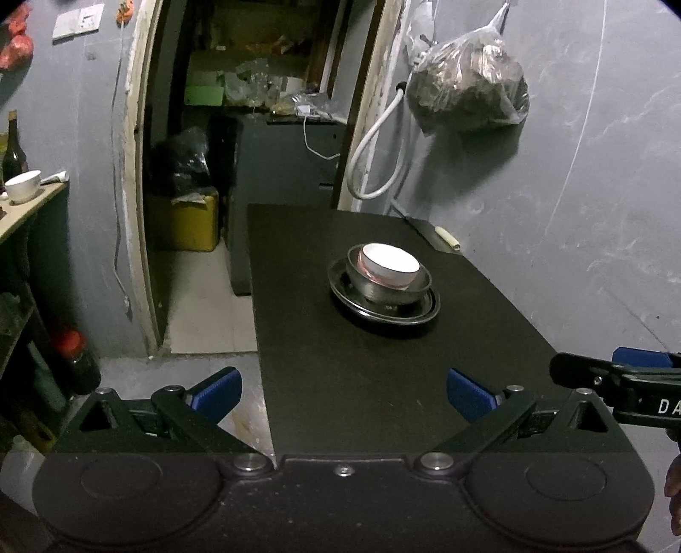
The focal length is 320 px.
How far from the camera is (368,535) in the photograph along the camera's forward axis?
0.04 metres

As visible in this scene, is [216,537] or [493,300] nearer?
[216,537]

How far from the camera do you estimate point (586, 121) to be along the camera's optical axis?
376mm

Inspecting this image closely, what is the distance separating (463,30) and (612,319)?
0.77 m

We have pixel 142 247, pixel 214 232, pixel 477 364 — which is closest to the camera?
pixel 477 364

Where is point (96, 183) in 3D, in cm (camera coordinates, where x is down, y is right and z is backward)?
(-33.1, -76.3, -71.5)

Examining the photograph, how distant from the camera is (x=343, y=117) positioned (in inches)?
52.52

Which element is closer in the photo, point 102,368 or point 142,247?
point 142,247

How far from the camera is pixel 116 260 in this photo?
0.89m

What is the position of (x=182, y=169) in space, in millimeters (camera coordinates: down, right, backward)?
(-700, -930, -1568)

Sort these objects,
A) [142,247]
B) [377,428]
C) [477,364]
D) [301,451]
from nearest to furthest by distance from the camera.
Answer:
[301,451] → [377,428] → [477,364] → [142,247]

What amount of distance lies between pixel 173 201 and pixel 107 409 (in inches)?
73.06

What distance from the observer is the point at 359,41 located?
129.6cm

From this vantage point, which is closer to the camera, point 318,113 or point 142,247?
point 142,247

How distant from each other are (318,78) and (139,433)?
2283 millimetres

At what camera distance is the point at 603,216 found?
381mm

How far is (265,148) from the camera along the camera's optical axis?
47.42 inches

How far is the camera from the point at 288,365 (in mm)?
343

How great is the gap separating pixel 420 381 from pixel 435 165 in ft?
2.18

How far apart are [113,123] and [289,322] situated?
32.73 inches

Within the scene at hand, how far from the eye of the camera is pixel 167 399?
0.265 ft

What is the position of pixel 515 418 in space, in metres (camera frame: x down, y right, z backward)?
(0.035, 0.047, -0.073)

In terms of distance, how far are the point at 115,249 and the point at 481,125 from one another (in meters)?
1.12
